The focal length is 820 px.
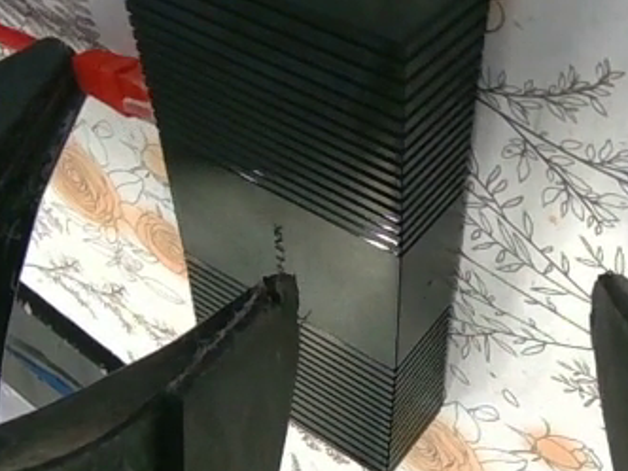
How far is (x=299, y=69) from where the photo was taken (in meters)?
0.142

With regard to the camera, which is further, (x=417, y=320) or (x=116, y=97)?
(x=116, y=97)

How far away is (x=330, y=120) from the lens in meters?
0.146

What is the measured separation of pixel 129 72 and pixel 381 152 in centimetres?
9.4

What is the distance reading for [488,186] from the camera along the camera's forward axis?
0.558 ft

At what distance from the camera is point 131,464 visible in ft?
0.255

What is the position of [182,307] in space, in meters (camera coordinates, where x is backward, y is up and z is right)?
(-0.308, -0.026, -0.046)

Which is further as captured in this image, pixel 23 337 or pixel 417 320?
pixel 23 337

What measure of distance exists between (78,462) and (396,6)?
88 millimetres

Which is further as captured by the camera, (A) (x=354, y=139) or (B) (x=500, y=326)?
(B) (x=500, y=326)

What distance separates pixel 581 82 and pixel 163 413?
0.302 feet

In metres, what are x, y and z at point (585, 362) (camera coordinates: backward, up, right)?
(-0.186, -0.030, 0.063)

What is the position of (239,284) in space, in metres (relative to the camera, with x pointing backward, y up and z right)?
(-0.206, -0.012, -0.017)

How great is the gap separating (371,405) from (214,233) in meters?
0.056

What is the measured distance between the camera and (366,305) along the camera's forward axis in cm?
17.7

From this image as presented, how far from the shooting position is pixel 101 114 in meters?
0.257

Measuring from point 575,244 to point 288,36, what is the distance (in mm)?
73

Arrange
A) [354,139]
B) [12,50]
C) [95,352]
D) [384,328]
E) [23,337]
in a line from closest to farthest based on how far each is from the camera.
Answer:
[354,139]
[384,328]
[12,50]
[95,352]
[23,337]

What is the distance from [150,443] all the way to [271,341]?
0.048 meters

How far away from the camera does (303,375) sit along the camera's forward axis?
214mm

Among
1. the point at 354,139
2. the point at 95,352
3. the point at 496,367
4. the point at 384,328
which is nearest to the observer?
the point at 354,139

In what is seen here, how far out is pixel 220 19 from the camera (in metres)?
0.148

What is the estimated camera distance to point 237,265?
0.200 meters
